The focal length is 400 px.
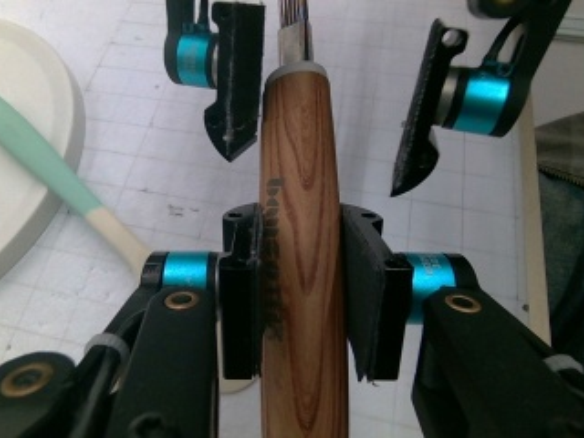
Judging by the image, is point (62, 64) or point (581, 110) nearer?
point (62, 64)

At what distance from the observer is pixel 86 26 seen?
0.247m

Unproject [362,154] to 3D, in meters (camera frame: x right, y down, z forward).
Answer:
(0.035, -0.033, 0.206)

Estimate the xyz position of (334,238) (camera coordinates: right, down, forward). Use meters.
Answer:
(0.009, 0.004, 0.082)

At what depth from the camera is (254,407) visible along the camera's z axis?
0.513 feet

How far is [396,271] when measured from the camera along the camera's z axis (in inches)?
2.70

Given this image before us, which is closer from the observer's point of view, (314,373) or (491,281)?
(314,373)

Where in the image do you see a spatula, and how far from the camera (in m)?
[39, 156], 0.181 m

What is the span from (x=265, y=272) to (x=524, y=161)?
0.586 ft

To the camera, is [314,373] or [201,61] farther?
[201,61]

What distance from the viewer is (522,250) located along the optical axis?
0.186 metres

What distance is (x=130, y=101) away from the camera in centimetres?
22.1

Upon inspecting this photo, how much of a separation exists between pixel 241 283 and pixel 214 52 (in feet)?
0.246

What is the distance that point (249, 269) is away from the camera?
0.068m

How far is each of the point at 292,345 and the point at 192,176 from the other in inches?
5.68

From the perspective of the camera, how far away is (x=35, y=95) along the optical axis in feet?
0.686

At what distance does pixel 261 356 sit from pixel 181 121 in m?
0.170

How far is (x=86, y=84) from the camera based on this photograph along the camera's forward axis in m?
0.227
